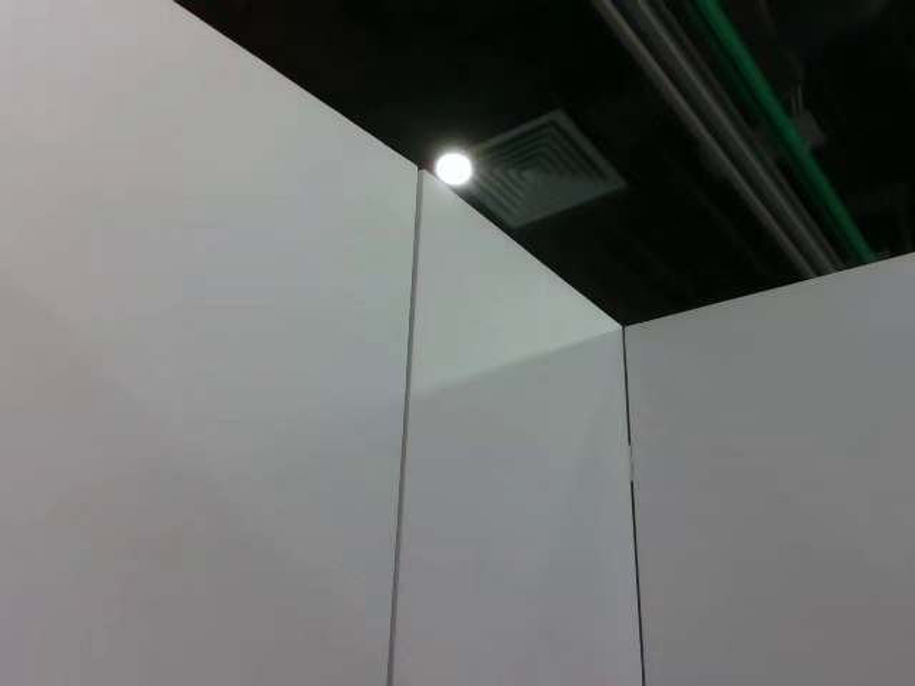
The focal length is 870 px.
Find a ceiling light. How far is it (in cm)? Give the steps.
Position in the image: (452, 167)
Edge pixels: (436, 169), (472, 169)
Apparent size = 472 − 436 = 36 px
Real size ≈ 14.5 cm
Distance = focal length × real size / apparent size = 870 × 14.5 / 36 = 350.4 cm
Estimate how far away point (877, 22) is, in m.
3.216
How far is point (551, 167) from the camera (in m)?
3.587
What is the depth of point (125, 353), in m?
0.529
